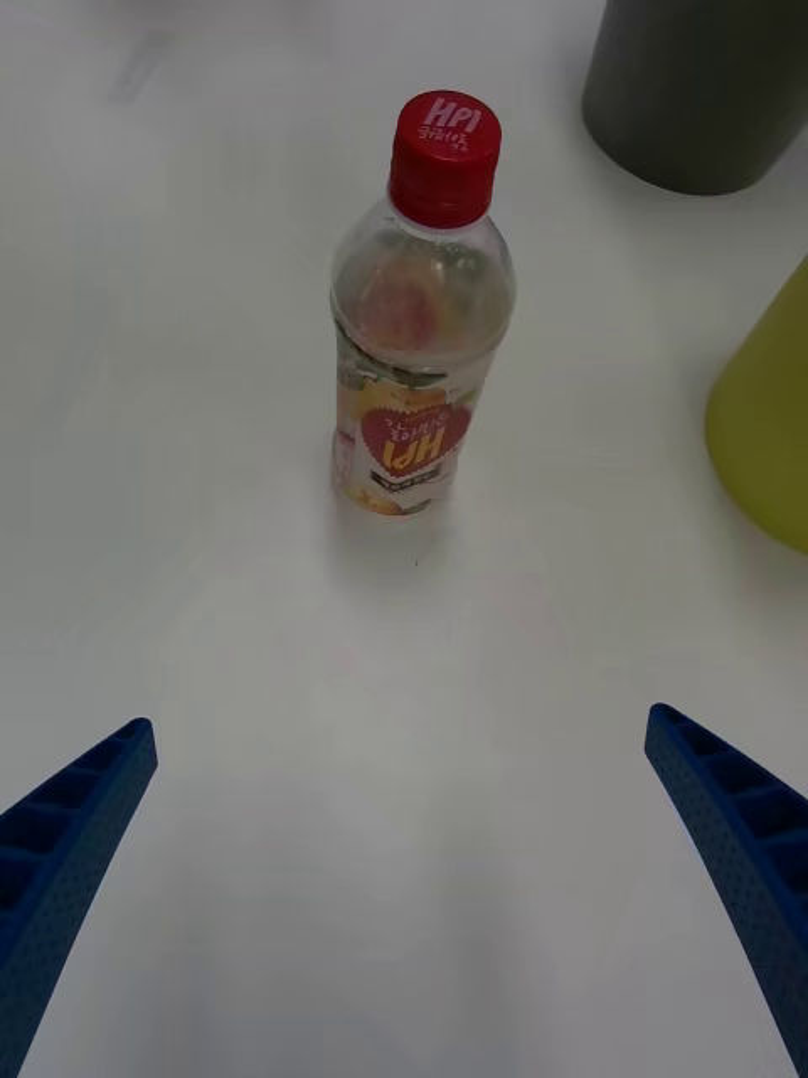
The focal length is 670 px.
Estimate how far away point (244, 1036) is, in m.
0.269
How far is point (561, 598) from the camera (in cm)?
35.6
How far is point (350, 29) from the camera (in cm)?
50.5
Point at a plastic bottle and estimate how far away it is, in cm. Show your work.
Position in the image: (419, 322)
Opposite edges: (332, 304), (514, 304)
Size in the image = 514 - 332 = 182 px
True size ≈ 6.4 cm
Distance = focal length × true size / size in the image = 670 × 6.4 / 182 = 23.6 cm
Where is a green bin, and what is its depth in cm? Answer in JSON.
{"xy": [766, 423], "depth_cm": 34.6}
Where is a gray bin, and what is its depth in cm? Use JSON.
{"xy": [709, 85], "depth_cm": 40.3}
